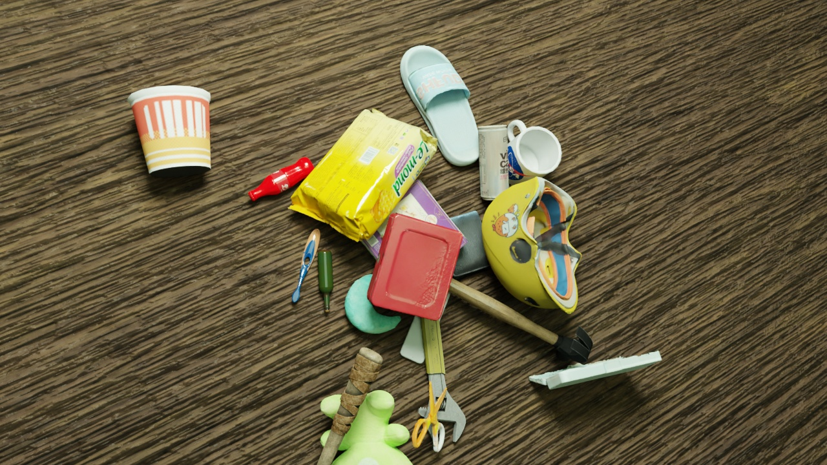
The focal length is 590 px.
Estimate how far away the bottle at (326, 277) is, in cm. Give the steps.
Opposite edges: (324, 250), (327, 313)
True size ≈ 10.9 cm
Size in pixels = √((327 − 324)² + (313 − 250)²) = 63 px
Distance from the camera = focal length × true size / size in pixels = 590 × 10.9 / 63 = 102.1 cm
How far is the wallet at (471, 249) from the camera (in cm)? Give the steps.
Opposite edges: (462, 213), (471, 272)
True size ≈ 11.0 cm
Size in pixels = √((471 − 462)² + (272 − 213)²) = 60 px
Distance from the camera = focal length × true size / size in pixels = 590 × 11.0 / 60 = 108.2 cm
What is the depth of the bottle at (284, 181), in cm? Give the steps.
Opposite edges: (249, 197), (312, 164)
True size ≈ 12.3 cm
Size in pixels = √((312 − 249)² + (197 − 164)²) = 71 px
Distance from the camera = focal length × true size / size in pixels = 590 × 12.3 / 71 = 102.2 cm
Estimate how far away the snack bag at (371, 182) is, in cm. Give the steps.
Opposite edges: (404, 122), (327, 224)
True size ≈ 21.8 cm
Size in pixels = √((404 − 327)² + (224 − 122)²) = 128 px
Distance from the camera = focal length × true size / size in pixels = 590 × 21.8 / 128 = 100.5 cm
